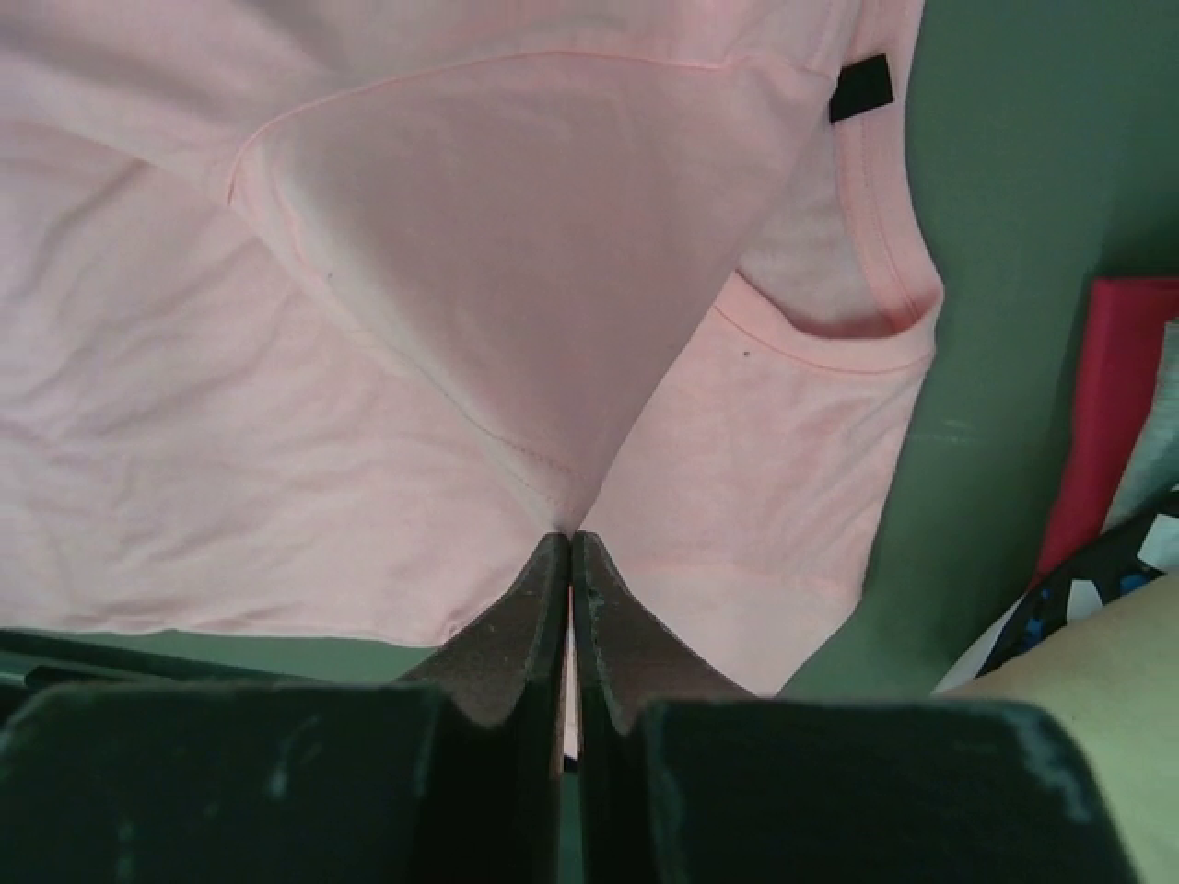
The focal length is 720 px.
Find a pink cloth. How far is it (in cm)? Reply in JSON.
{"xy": [1132, 312], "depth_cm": 24.3}
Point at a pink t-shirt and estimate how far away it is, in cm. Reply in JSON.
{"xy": [260, 382], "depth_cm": 35.2}
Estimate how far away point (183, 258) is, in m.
0.33
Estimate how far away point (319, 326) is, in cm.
33.2
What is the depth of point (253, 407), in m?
0.36
